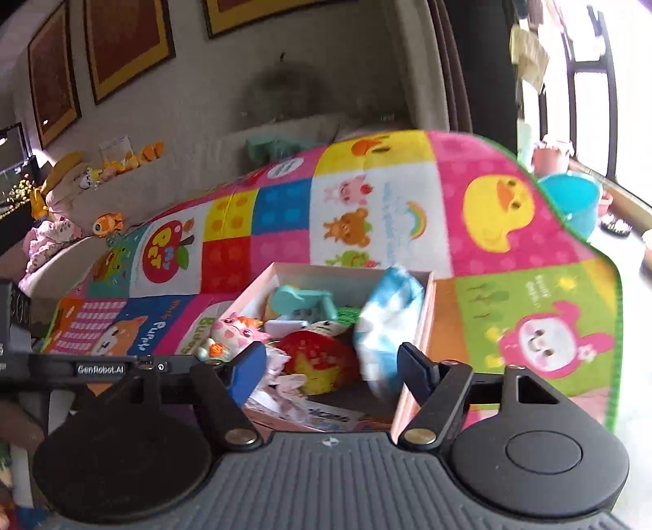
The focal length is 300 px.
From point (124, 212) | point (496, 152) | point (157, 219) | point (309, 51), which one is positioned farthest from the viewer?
point (124, 212)

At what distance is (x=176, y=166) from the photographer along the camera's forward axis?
3.778 feet

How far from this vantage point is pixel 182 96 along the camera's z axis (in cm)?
116.9

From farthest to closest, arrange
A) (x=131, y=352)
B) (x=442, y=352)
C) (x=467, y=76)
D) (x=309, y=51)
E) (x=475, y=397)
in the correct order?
(x=309, y=51) > (x=467, y=76) > (x=131, y=352) > (x=442, y=352) > (x=475, y=397)

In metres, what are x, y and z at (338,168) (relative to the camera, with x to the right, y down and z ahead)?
(0.011, -0.174, 0.473)

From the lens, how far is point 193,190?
1.17 meters

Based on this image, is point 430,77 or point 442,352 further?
point 430,77

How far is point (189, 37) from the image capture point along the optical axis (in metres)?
1.00

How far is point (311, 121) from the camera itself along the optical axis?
100.2 cm

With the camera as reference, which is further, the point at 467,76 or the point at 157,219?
the point at 467,76

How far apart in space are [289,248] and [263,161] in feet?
2.17

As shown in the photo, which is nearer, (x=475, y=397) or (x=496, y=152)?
(x=475, y=397)

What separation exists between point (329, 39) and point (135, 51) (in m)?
1.07

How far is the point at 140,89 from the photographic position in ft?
3.82

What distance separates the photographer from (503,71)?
0.69 metres

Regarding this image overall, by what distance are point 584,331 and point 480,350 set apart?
130 mm

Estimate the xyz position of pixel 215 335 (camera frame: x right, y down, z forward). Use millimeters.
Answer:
(-107, 55, 263)

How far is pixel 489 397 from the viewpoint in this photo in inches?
3.16

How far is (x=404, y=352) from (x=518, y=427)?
0.07m

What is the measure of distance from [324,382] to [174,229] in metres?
0.45

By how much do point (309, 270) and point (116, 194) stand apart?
1521 mm

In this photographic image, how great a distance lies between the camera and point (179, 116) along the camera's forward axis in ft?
4.01

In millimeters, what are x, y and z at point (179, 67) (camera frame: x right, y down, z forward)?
(-745, -1024, 1090)
